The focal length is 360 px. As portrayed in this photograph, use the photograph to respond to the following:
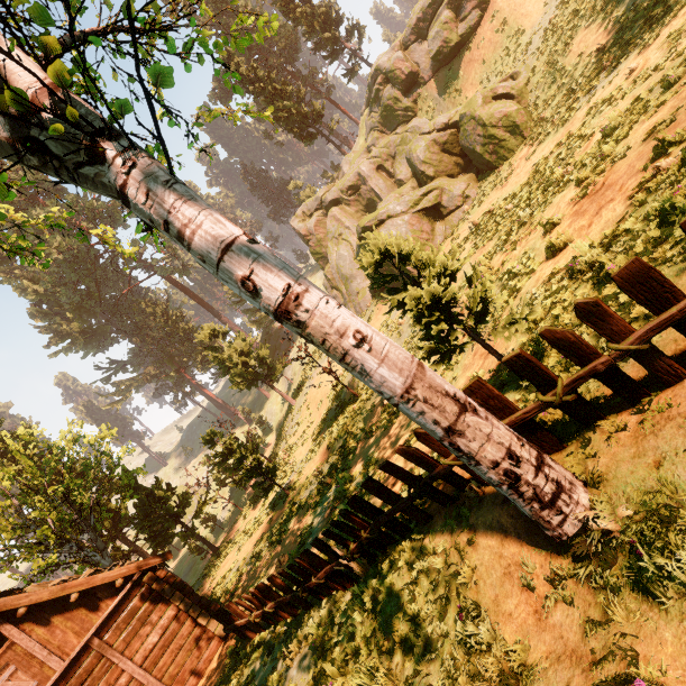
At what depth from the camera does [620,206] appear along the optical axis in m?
7.17

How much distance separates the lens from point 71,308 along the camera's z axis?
58.6 m

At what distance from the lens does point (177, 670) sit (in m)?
11.3

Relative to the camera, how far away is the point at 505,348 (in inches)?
309

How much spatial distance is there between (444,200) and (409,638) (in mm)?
21291

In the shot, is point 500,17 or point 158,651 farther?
point 500,17

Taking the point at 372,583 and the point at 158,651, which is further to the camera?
the point at 158,651

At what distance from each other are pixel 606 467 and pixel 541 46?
24.9m

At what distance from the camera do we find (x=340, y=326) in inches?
135

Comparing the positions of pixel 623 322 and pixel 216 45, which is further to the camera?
pixel 216 45

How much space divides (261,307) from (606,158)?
10.7 meters

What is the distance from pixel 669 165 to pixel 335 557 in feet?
31.5

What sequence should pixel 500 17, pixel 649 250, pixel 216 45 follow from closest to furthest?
pixel 649 250 → pixel 216 45 → pixel 500 17

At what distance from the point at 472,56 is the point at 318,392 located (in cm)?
2697

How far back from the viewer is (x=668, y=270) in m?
4.83

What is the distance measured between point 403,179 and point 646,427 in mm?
30253

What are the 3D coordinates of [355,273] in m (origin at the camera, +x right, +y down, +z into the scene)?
(1.10, -6.05, 31.42)

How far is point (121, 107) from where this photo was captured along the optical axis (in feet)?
10.7

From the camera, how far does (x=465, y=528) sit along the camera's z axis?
487 cm

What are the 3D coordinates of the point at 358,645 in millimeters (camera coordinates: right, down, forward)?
(258, 4887, 5750)

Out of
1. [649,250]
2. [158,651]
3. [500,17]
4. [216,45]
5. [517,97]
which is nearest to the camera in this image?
[649,250]

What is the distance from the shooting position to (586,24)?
54.4ft

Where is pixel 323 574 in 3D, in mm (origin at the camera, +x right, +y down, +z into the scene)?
(-401, 4927, 7591)
